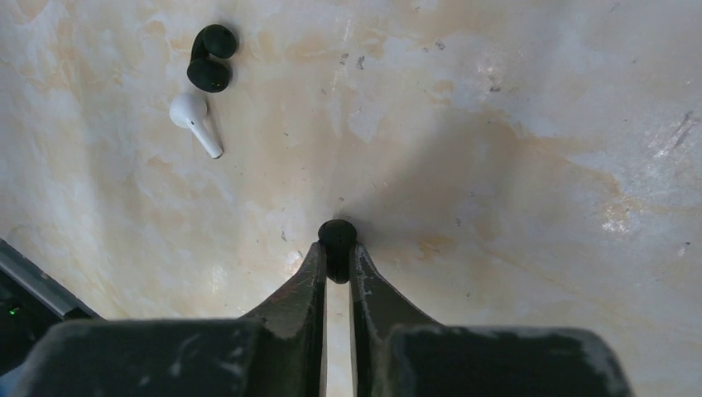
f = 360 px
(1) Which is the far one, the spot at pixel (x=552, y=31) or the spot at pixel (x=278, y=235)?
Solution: The spot at pixel (x=278, y=235).
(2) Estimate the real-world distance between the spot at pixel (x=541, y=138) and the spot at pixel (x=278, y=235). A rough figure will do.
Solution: 12 cm.
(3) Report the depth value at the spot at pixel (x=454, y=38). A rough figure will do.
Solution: 11 cm.
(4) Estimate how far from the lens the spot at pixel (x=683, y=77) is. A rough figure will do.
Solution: 9 cm.
